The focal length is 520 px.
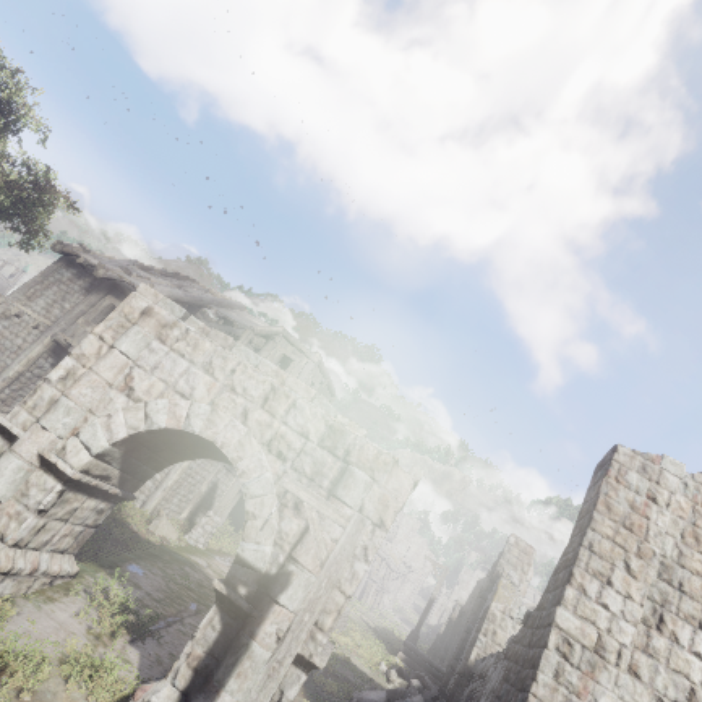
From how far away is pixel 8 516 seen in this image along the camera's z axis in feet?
34.0

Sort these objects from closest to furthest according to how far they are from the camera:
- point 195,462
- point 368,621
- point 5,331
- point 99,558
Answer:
point 99,558
point 5,331
point 195,462
point 368,621

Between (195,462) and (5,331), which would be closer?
(5,331)

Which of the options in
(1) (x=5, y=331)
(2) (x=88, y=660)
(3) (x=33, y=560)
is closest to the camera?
(2) (x=88, y=660)

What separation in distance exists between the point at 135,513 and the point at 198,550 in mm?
2669

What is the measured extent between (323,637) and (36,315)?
16937mm

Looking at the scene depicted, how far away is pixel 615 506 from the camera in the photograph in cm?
1002

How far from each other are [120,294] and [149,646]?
43.5 feet

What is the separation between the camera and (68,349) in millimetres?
19612

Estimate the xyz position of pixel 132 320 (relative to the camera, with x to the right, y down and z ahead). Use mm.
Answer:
(-4792, -761, 11896)

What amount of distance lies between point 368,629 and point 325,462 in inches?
841

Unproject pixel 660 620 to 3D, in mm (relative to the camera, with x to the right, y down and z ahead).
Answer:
(5578, 4758, 9498)

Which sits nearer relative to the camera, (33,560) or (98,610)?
(33,560)

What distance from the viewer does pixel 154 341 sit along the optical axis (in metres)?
11.7

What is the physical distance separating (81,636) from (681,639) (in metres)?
10.9

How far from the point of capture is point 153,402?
11024 mm

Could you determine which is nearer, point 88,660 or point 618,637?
point 618,637

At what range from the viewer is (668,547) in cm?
994

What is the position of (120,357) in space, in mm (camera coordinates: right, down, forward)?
(-4751, 54, 11327)

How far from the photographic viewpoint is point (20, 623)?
403 inches

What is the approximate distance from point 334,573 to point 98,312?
16379mm

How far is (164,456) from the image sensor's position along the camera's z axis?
12.6 metres

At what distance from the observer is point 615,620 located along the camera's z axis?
30.6ft
